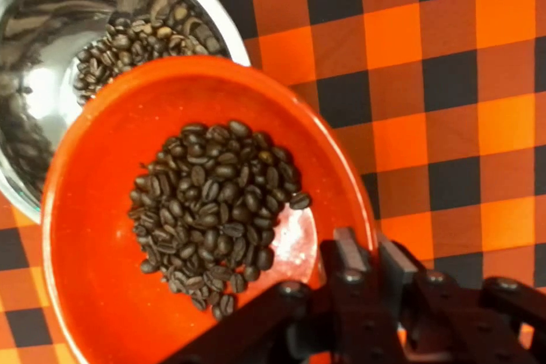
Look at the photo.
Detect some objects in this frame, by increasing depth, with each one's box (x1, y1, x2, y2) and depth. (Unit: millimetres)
- brown coffee bean: [228, 120, 251, 138], 207 mm
- brown coffee bean: [217, 181, 240, 203], 209 mm
- brown coffee bean: [244, 191, 261, 212], 209 mm
- brown coffee bean: [231, 204, 252, 223], 210 mm
- brown coffee bean: [202, 179, 219, 202], 210 mm
- brown coffee bean: [290, 192, 311, 210], 211 mm
- brown coffee bean: [222, 222, 245, 238], 211 mm
- brown coffee bean: [246, 224, 260, 245], 212 mm
- brown coffee bean: [252, 217, 274, 229], 213 mm
- brown coffee bean: [216, 234, 233, 255], 213 mm
- brown coffee bean: [179, 242, 197, 260], 215 mm
- brown coffee bean: [255, 248, 274, 270], 215 mm
- brown coffee bean: [259, 229, 275, 247], 216 mm
- brown coffee bean: [230, 273, 247, 293], 216 mm
- brown coffee bean: [140, 259, 158, 274], 220 mm

